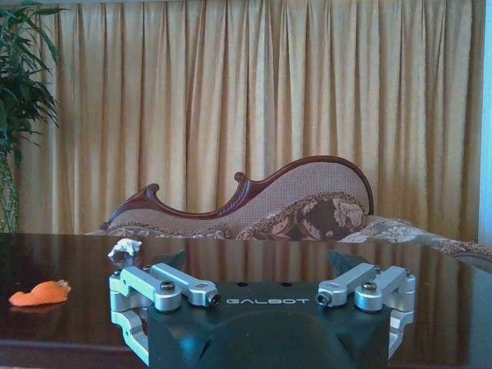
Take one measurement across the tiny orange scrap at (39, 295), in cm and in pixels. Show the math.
True span: about 2.6 cm
Opposite edges: (38, 283), (41, 305)
Apparent span = sqrt((41 - 38)^2 + (305 - 283)^2) = 22 px
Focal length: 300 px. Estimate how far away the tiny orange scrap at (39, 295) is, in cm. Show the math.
Depth = focal length * true span / apparent span = 300 * 2.6 / 22 = 35.5 cm
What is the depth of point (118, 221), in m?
1.889
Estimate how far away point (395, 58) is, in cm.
232.1
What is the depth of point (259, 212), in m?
1.813
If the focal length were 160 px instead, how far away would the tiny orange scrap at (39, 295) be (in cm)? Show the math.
Depth = focal length * true span / apparent span = 160 * 2.6 / 22 = 18.9 cm
